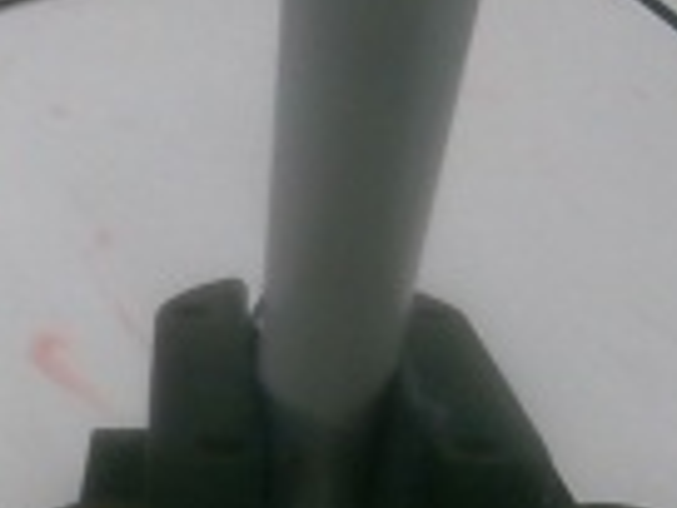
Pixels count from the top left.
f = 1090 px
Comparing how far pixel <415, 366> and pixel <579, 316> are from the camera, the farther is pixel <579, 316>.
The marker at <390, 72> has a depth from the camera of 6.5 cm.
Taking depth into account, the marker at <390, 72> and pixel <331, 356> are 2.6 cm apart.
Pixel <226, 381> appears at a camera distance of 8.8 cm.
The distance between the lens and pixel <261, 490> is 7.9 cm.
Pixel <331, 356> sits 8.3 cm from the camera.
